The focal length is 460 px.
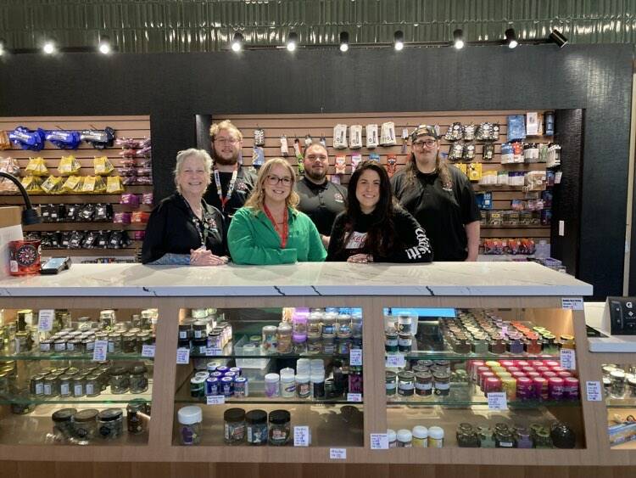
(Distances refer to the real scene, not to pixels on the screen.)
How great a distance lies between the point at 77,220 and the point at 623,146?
18.8 feet

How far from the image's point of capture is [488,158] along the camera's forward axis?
4.91 meters

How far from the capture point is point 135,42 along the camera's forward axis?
542 centimetres

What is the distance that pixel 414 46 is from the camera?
184 inches

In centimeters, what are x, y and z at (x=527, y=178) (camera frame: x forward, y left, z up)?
(488, -221, 63)

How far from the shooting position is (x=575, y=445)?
6.30ft

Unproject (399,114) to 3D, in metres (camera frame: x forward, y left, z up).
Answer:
(4.91, -0.87, 1.32)

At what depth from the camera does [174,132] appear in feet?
15.2

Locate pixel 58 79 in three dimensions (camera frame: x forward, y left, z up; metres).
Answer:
(4.68, 2.62, 1.61)

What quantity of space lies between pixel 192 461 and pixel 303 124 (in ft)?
12.6

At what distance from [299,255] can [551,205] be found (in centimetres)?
350

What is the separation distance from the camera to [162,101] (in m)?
4.62

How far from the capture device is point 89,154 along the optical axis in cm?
532

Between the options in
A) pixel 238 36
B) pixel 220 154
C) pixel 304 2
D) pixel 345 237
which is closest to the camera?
pixel 345 237

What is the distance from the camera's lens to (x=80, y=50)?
182 inches

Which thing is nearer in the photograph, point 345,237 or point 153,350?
point 153,350

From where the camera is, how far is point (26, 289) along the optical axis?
2.02 meters

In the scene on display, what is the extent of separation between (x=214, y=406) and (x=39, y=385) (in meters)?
0.83

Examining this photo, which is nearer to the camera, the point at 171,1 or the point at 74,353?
the point at 74,353

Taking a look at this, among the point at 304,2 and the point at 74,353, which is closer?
the point at 74,353

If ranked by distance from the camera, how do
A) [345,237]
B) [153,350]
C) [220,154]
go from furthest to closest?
[220,154] → [345,237] → [153,350]

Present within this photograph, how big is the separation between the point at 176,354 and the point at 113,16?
496cm

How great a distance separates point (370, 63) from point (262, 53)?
106cm
